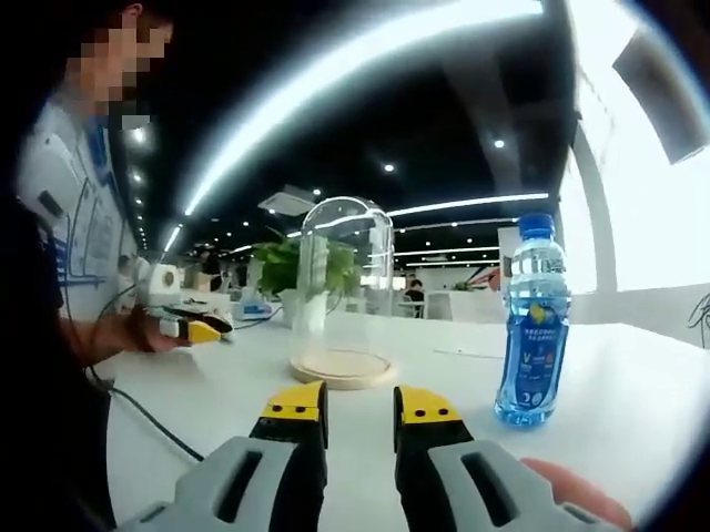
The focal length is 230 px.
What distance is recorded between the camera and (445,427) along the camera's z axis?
6.5 centimetres

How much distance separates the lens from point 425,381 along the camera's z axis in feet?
1.007

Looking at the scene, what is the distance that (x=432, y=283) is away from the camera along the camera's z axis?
17.567 feet

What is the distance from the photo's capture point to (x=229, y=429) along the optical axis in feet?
0.476

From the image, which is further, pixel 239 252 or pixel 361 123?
pixel 239 252

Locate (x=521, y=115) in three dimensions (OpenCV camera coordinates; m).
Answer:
(1.789, -1.801, 1.778)

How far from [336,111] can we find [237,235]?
4243mm

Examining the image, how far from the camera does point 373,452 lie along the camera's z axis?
0.143 m

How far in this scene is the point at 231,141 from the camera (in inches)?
94.64

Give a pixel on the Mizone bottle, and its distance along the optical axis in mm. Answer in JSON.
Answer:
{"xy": [533, 321], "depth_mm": 162}

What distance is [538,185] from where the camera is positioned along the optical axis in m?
2.913

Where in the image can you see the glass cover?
(346,285)

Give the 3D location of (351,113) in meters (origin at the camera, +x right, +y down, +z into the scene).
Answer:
(-0.156, -1.832, 2.246)

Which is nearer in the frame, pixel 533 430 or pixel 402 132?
pixel 533 430

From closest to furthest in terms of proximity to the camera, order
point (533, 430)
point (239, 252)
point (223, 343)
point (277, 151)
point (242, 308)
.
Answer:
point (533, 430) < point (223, 343) < point (242, 308) < point (277, 151) < point (239, 252)

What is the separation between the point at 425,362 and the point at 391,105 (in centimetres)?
262.2

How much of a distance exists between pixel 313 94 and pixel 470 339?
8.688ft

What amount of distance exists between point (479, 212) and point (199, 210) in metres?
6.027

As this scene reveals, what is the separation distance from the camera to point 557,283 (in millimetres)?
154

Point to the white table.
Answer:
(622, 399)
